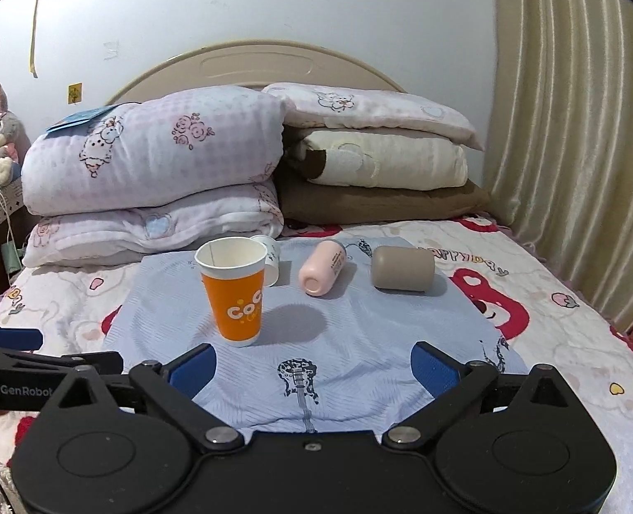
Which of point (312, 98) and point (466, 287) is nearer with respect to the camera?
point (466, 287)

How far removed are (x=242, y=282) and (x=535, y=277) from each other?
0.70 m

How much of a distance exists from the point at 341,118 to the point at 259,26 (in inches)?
24.15

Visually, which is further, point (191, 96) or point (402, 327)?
point (191, 96)

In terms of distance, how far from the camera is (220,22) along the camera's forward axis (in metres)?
0.86

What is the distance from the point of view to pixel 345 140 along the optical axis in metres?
0.71

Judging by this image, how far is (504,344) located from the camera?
0.38 meters

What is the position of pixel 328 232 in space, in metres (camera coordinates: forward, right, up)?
(0.766, 0.029, 0.061)

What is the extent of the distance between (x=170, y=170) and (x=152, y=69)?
66.7 centimetres

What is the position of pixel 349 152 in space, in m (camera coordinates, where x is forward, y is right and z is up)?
(0.712, 0.079, 0.251)

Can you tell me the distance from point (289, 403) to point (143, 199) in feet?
1.64

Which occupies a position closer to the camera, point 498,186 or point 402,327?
point 402,327

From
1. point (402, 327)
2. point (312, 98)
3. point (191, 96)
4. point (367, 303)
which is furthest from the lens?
point (312, 98)

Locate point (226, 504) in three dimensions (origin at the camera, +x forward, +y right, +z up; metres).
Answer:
(0.036, -0.014, -0.039)

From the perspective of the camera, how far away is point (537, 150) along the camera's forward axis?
0.96 m

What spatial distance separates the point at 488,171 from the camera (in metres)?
1.26

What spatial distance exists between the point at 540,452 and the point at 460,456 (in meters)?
0.02

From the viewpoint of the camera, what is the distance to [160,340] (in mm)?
399

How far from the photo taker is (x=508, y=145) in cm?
108.6

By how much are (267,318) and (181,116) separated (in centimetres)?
42.3

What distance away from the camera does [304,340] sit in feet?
1.38

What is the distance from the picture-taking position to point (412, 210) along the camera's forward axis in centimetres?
82.4

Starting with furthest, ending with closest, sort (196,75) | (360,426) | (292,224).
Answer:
1. (196,75)
2. (292,224)
3. (360,426)
